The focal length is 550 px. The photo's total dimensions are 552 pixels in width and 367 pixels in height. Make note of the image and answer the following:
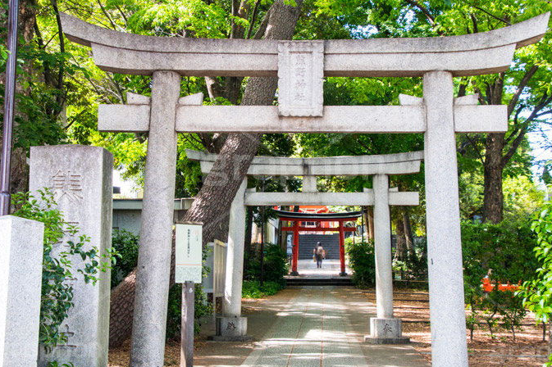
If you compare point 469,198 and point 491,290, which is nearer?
point 491,290

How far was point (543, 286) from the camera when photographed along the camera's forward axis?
15.1ft

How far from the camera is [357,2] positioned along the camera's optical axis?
15913 millimetres

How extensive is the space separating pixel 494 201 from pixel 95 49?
12585 millimetres

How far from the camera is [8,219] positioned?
3745 millimetres

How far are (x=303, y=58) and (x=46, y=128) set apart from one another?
13.1ft

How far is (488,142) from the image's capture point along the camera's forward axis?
16.4m

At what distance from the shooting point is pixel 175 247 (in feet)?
27.1

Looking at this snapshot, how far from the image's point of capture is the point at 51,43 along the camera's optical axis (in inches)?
646

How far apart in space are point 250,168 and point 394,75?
5.27m

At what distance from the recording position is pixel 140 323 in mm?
5933

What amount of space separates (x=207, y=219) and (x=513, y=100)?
10.2m

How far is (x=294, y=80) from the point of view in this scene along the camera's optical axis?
6.04m

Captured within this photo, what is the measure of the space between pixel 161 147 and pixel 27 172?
5131 millimetres

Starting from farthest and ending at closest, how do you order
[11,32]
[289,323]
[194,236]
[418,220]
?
[418,220] > [289,323] > [194,236] > [11,32]

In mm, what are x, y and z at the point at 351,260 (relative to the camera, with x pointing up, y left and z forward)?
(-3480, -3395, 24591)

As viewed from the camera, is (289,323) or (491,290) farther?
(289,323)

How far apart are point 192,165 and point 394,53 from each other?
969 centimetres

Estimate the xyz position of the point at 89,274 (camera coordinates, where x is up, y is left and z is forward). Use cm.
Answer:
(-90, 184, 551)

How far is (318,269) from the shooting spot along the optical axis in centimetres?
3395

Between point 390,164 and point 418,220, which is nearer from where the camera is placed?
point 390,164

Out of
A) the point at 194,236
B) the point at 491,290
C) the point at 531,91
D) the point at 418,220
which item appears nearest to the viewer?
the point at 194,236

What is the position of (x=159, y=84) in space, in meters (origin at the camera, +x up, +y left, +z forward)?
(1.12, 1.31, 6.19)
